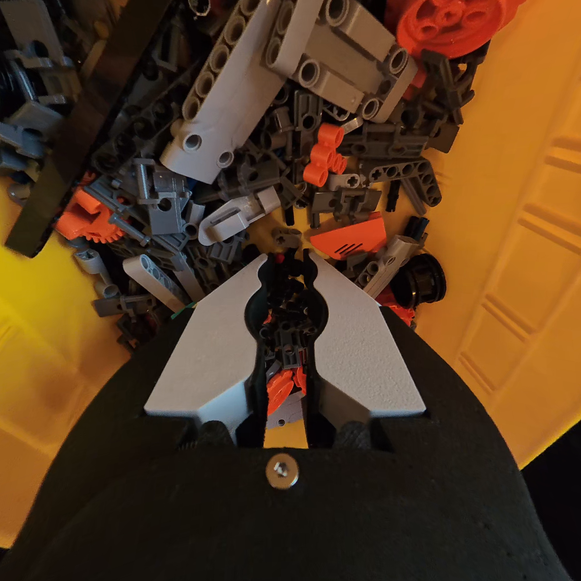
Input: How far does the camera sit from the yellow bin near (516, 178)?
1. 5.4 cm 2. 10.4 cm 3. 19.9 cm 4. 2.8 cm
Output: 2
Input: Check the photo: how much farther is the spot at pixel (400, 102) than the spot at pixel (444, 414)?
1. 4.5 cm 2. 8.9 cm
Output: 1
Input: Give me the depth of the spot at pixel (388, 67).
1. 9.2 cm 2. 17.2 cm
Output: 1
Input: the camera and the spot at pixel (252, 466) more than 10 cm apart?
1. No 2. Yes
Output: 1
Input: distance from camera to the spot at pixel (306, 328)?
1. 28.6 cm 2. 49.4 cm 3. 16.6 cm
Output: 3
Input: How far do you reckon the yellow bin near (516, 178) is from the spot at pixel (400, 102)?
1. 5.4 cm 2. 9.3 cm
Output: 1
Input: The spot at pixel (356, 46) — depth?
1. 8.5 cm 2. 14.4 cm
Output: 1
Input: How far is the spot at pixel (82, 91) from me, looking through this camera?
1. 13.1 cm 2. 22.7 cm 3. 7.6 cm 4. 4.4 cm
Output: 3
